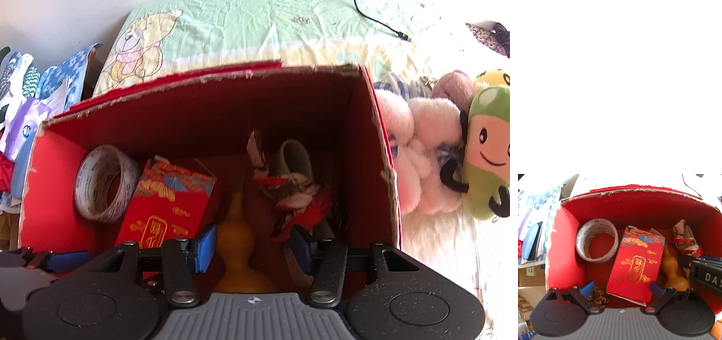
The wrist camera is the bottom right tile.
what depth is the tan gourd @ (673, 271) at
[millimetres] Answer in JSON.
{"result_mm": 129}

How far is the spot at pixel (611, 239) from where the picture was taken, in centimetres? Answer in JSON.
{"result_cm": 17.2}

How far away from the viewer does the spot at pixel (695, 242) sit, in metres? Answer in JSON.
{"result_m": 0.118}

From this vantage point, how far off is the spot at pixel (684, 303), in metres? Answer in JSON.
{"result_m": 0.060}

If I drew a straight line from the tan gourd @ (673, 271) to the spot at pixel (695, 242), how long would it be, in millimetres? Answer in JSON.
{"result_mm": 62}

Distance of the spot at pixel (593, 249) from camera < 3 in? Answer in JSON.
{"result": false}

